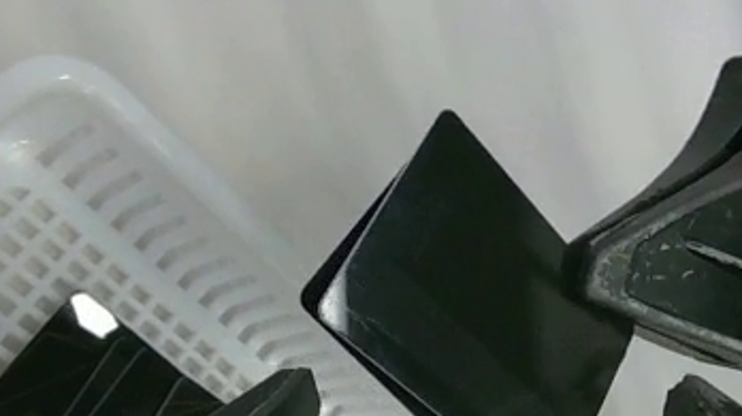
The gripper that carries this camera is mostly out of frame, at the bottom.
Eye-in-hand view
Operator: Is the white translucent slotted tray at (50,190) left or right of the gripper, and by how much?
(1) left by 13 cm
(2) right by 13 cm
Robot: (1) left by 13 cm
